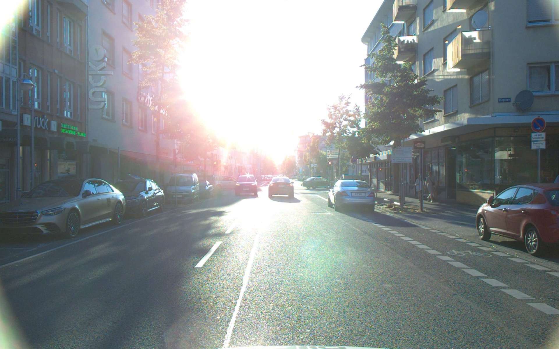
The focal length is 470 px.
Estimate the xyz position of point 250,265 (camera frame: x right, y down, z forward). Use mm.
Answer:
(-556, 1495, 7830)

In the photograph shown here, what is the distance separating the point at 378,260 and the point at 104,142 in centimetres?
2150

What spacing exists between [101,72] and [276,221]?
1394 centimetres

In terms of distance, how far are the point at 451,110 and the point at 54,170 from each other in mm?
21523

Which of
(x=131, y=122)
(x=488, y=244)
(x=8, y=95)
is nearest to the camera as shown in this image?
(x=488, y=244)

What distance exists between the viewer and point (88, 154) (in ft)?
78.2

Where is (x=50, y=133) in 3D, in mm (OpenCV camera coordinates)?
(-9963, -1558, 20027)

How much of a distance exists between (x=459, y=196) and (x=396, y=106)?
719 centimetres

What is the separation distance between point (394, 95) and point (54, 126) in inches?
605

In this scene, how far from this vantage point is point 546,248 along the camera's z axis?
9.59 meters

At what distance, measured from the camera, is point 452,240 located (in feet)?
38.3

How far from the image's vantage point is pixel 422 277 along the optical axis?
7213mm

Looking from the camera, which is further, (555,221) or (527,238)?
(527,238)

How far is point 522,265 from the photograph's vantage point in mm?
8523

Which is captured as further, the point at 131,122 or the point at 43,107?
the point at 131,122

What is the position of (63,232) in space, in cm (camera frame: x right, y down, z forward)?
(-550, 144, 1174)

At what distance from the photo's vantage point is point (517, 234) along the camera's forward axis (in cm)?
1062

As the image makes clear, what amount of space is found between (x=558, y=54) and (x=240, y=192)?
25.2 m

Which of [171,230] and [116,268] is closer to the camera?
[116,268]

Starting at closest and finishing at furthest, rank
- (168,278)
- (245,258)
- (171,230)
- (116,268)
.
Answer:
(168,278)
(116,268)
(245,258)
(171,230)

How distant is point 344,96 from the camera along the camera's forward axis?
4515 centimetres

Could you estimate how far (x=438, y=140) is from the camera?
29911 mm

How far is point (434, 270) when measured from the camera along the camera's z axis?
25.3 ft
